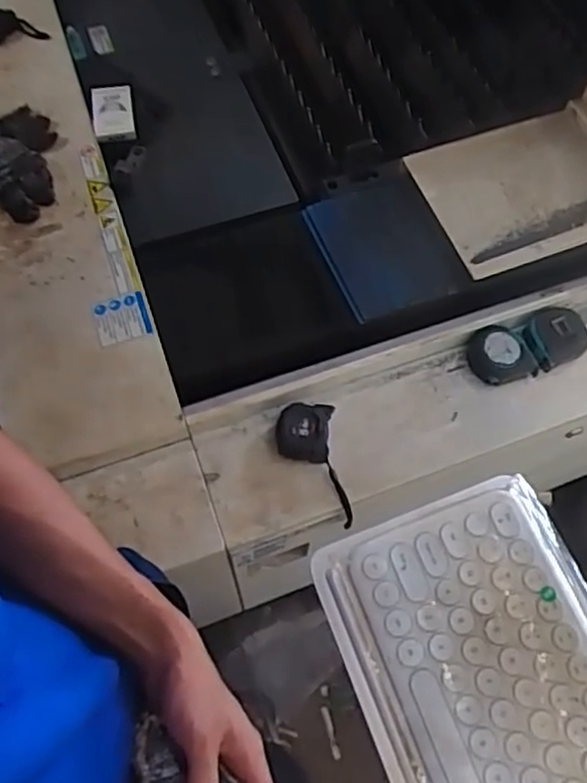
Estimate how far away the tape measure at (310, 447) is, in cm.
82.1
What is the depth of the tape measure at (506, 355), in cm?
89.7
